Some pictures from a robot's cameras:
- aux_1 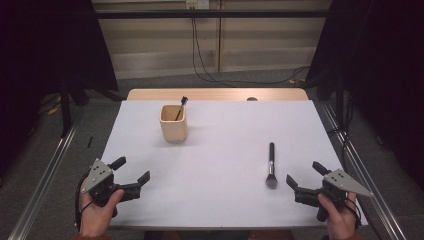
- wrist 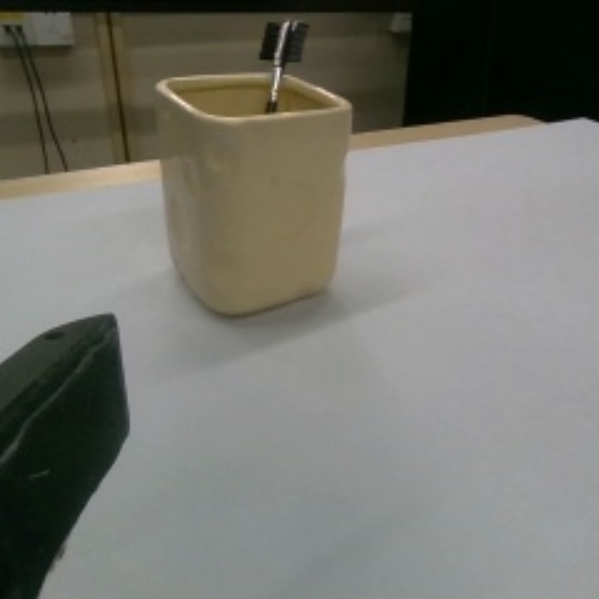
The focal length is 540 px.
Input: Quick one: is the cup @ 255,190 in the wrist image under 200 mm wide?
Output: Yes
